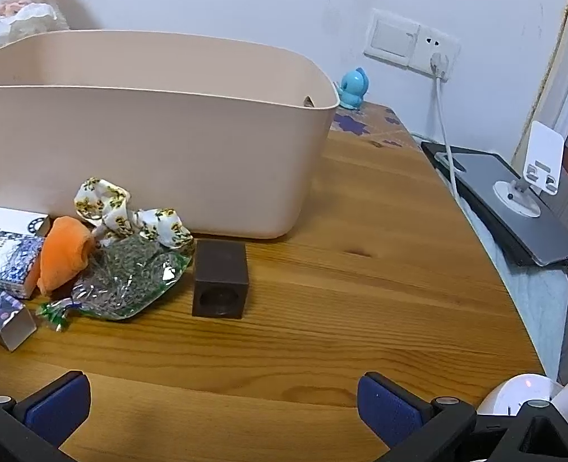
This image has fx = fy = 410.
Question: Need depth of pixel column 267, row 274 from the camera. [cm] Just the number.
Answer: 30.3

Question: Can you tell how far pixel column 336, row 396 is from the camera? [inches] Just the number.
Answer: 9.1

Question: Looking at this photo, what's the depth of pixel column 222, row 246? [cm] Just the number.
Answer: 26.6

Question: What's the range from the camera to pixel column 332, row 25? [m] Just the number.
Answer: 0.664

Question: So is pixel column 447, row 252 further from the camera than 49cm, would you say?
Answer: no

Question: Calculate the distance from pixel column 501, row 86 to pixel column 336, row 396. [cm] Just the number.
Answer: 75.6

